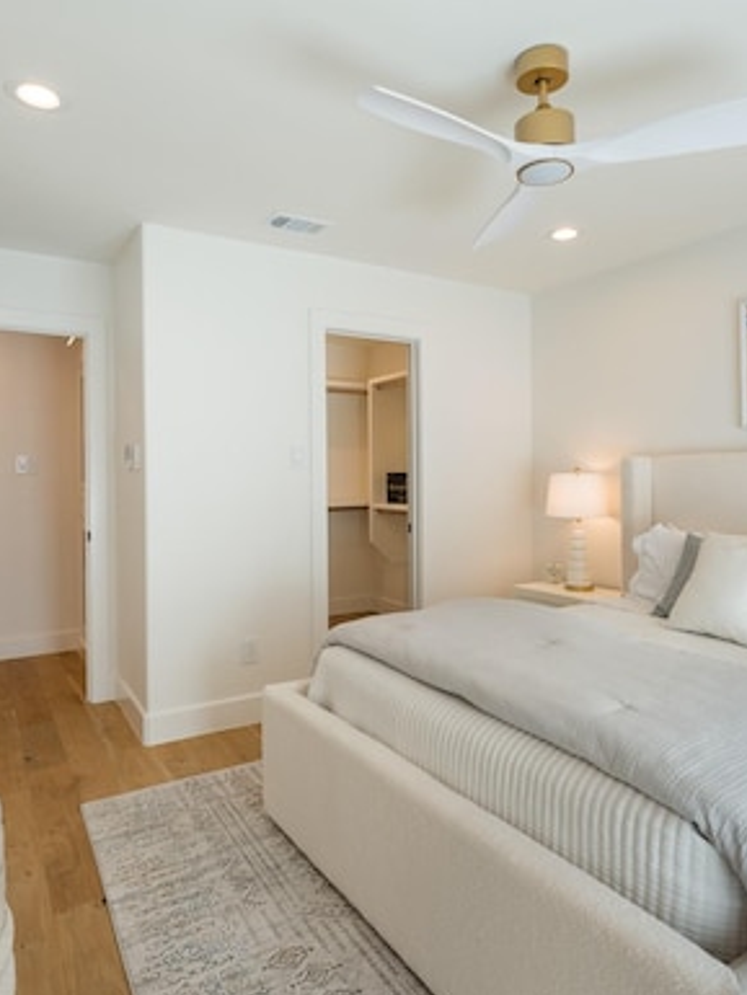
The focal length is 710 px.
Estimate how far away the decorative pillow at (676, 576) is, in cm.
291.0
